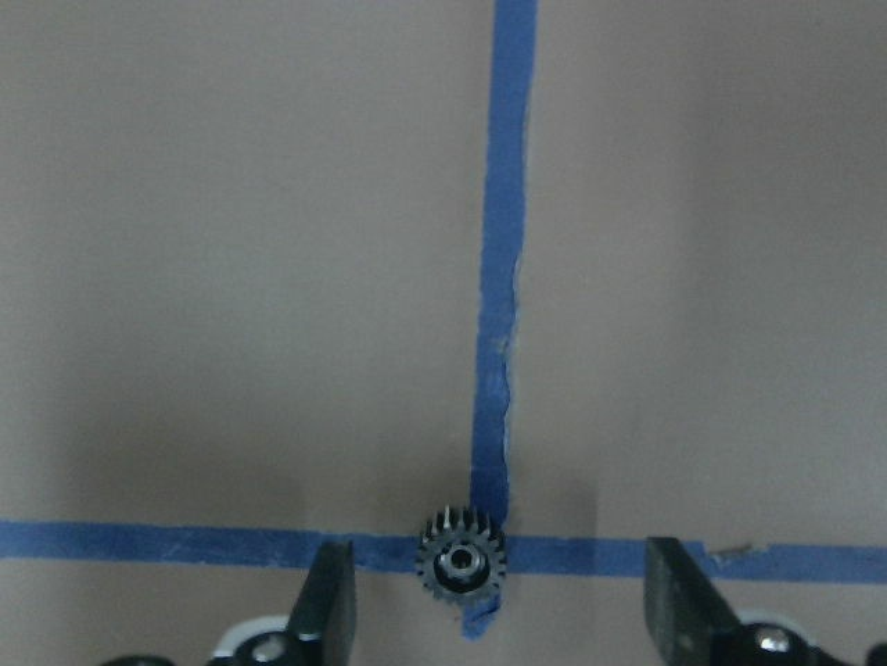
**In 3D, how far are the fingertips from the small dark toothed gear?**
1.0 centimeters

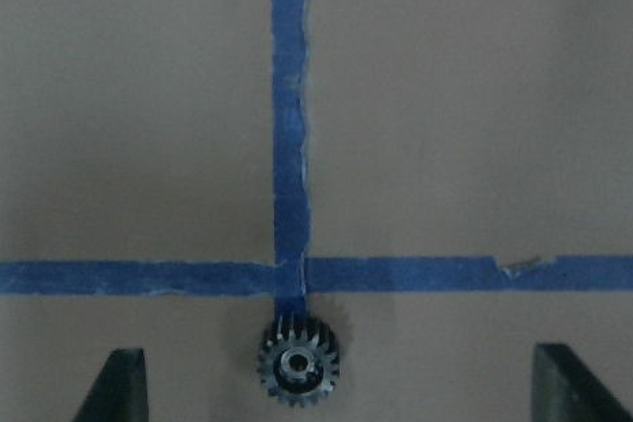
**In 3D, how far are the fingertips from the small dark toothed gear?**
1.4 centimeters

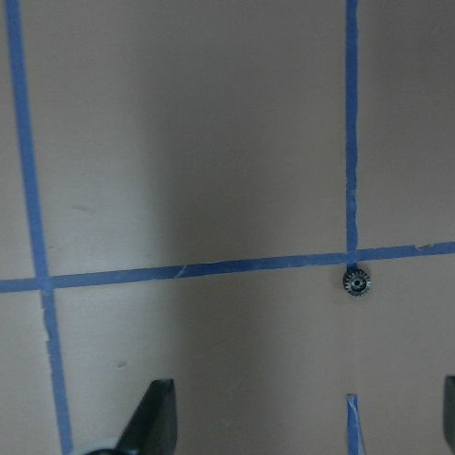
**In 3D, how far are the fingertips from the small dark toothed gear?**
21.4 centimeters

